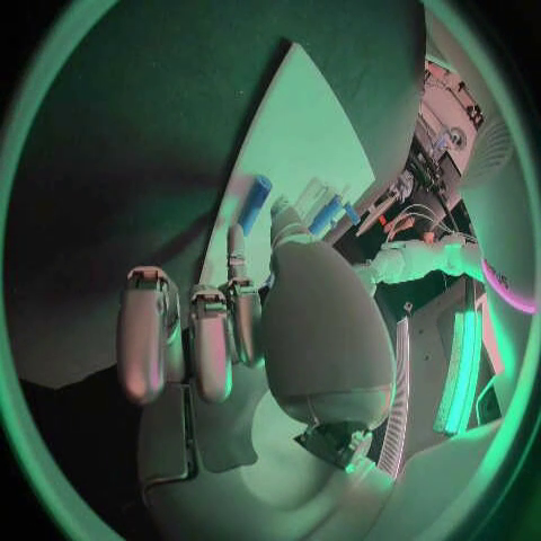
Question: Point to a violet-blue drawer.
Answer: I don't see a violet-blue drawer.

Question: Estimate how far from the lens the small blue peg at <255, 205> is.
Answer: 120 millimeters.

